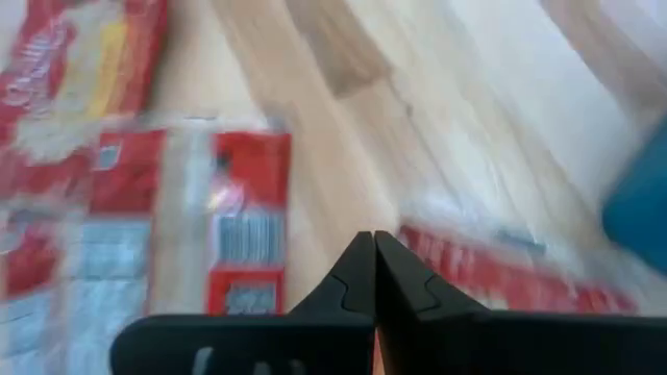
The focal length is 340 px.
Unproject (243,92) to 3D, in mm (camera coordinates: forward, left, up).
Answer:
(207, 58, 60)

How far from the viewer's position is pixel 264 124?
0.201m

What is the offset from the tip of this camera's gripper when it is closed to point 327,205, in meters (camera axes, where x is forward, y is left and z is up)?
(0.076, 0.016, 0.009)

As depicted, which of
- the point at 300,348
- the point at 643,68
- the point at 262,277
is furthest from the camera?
the point at 643,68

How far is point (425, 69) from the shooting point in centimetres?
19.6

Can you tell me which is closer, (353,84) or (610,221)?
(610,221)

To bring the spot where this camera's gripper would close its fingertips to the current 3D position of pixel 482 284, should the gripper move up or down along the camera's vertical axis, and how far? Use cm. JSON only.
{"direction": "down", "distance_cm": 3.0}

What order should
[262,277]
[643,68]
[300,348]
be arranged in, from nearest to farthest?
[300,348]
[262,277]
[643,68]

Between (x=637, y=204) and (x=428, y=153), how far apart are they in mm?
93

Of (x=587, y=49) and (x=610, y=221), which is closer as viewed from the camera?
(x=610, y=221)

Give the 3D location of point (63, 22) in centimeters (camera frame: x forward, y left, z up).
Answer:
(20.4, 16.9, 10.3)

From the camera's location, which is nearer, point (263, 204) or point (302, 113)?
point (263, 204)

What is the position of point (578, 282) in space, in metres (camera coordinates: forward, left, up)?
(0.163, -0.119, -0.046)

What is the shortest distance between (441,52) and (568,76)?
7.1 cm

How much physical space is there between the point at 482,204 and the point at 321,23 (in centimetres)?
14.7

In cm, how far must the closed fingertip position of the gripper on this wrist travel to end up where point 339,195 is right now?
7.9

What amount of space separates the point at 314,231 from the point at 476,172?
3.69 inches

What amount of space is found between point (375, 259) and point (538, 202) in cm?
13.1

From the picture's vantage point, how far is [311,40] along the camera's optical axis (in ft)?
0.686

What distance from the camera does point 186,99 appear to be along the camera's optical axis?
0.691ft

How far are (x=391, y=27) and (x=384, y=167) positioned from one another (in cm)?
8.9

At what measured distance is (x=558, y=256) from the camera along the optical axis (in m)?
0.167

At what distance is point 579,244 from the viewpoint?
16.7 cm

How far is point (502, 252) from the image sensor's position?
0.558 ft

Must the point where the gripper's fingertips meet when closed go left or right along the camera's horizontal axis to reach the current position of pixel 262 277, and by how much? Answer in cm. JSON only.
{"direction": "left", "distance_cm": 4.6}

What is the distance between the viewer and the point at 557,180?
0.572 feet

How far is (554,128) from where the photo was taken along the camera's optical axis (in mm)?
180
